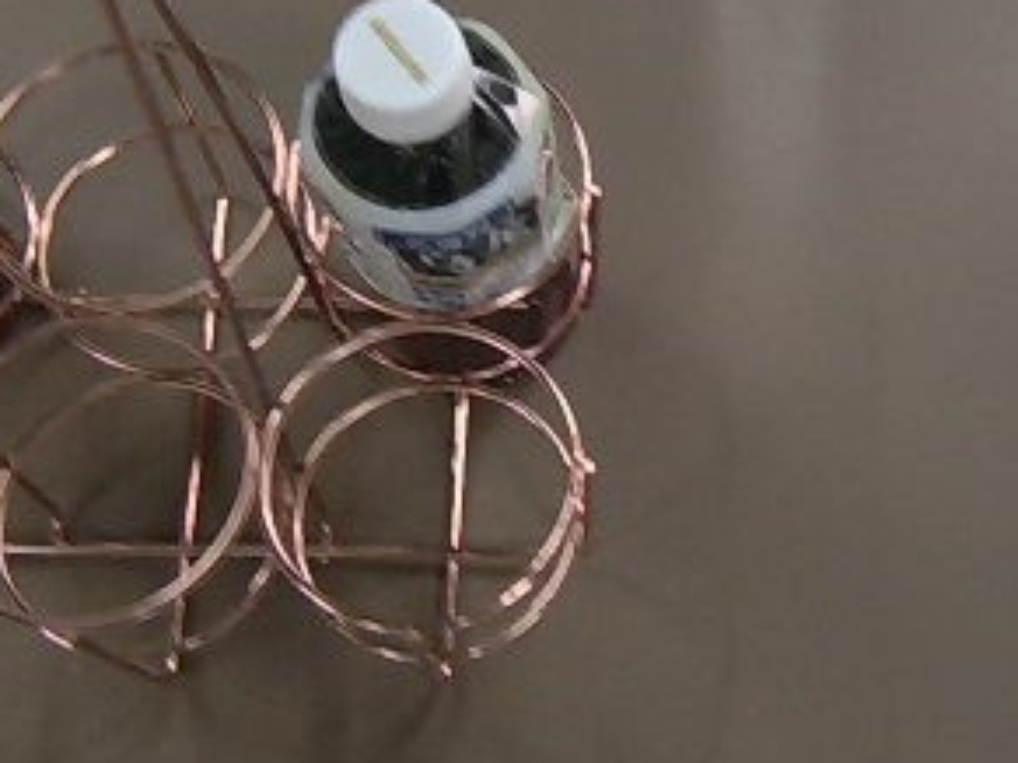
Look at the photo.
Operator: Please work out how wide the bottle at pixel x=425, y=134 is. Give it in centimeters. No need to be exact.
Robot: 6
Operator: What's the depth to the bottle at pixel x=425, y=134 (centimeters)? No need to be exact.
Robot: 37
